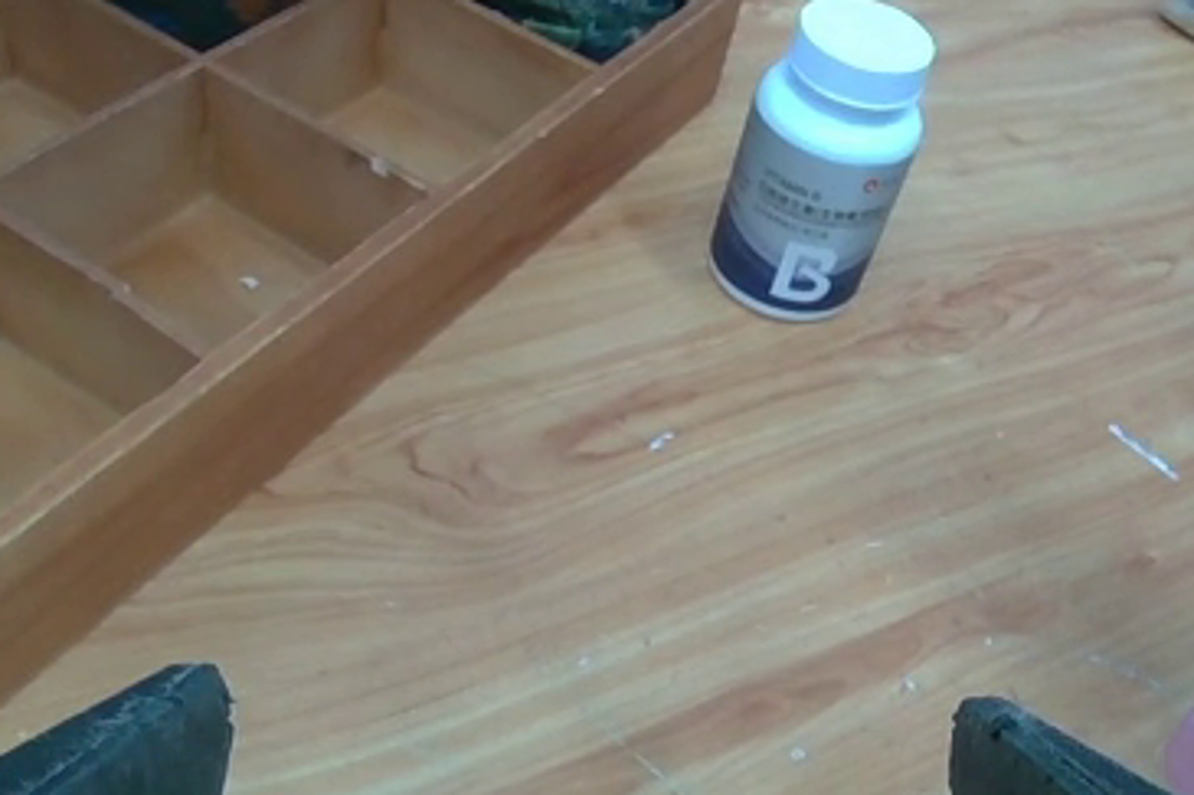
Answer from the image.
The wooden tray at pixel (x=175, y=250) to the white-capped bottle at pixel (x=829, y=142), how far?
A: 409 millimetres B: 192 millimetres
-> B
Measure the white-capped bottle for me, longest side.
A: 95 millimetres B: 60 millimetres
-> A
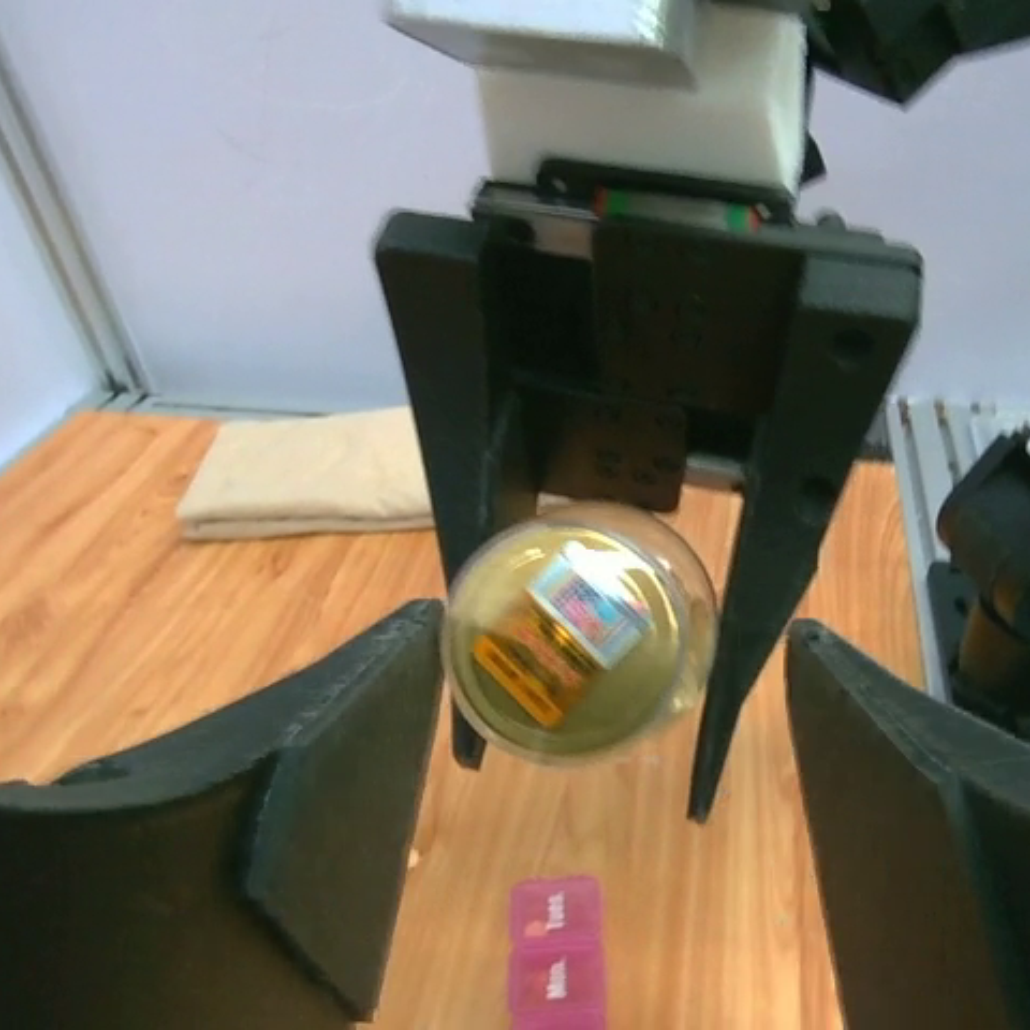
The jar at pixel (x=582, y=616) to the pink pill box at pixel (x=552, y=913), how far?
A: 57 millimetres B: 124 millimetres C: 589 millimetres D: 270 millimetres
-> D
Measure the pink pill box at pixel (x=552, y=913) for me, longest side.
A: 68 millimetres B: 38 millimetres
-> B
